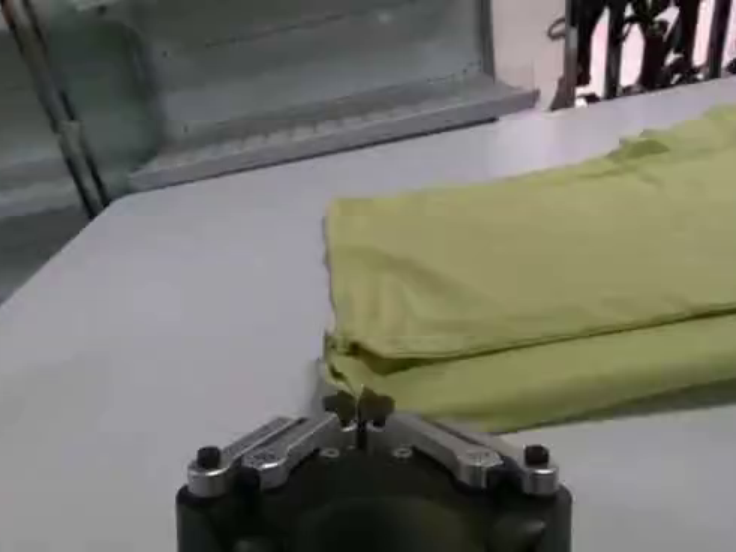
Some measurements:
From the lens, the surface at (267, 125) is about 126.0 cm away.
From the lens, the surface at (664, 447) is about 19.4 cm away.
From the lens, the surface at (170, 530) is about 18.6 cm away.
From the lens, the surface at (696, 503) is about 17.2 cm away.
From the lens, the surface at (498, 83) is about 120.9 cm away.
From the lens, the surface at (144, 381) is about 27.4 cm away.
